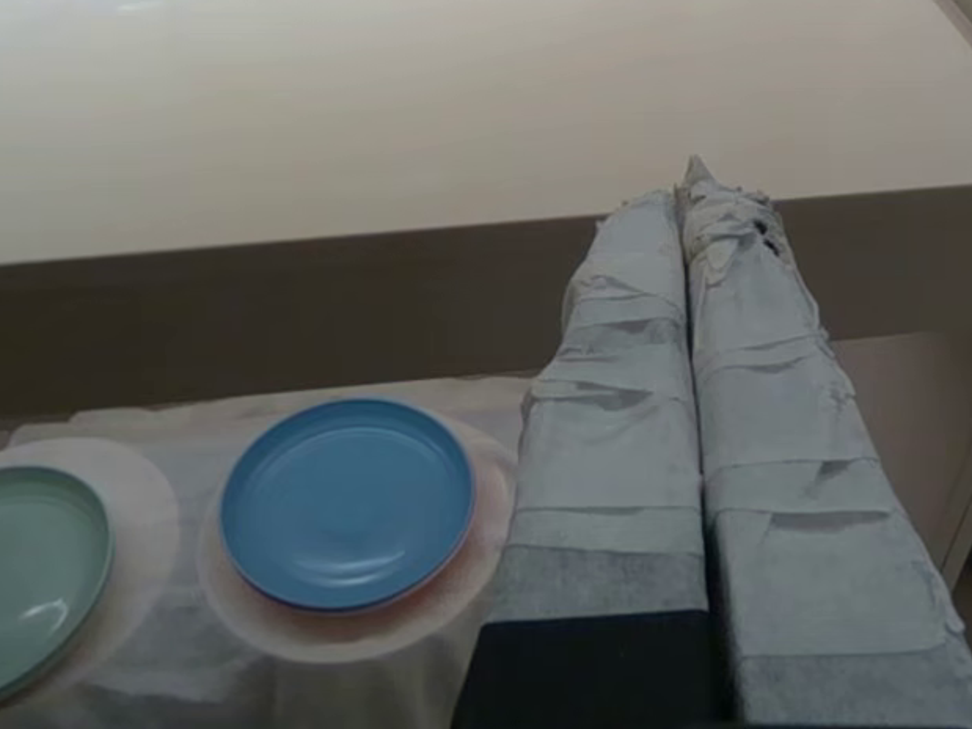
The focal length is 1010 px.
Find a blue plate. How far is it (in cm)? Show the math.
Location: (346, 512)
Edge pixels: (227, 545), (468, 465)
Span in pixels = √((468 − 227)² + (545 − 465)²) = 254 px
Physical span ≈ 18.6 cm
Depth = focal length × physical span / span in pixels = 1010 × 18.6 / 254 = 74.0 cm
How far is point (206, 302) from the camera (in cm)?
41.5
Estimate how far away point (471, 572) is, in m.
0.735
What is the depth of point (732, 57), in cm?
50.4
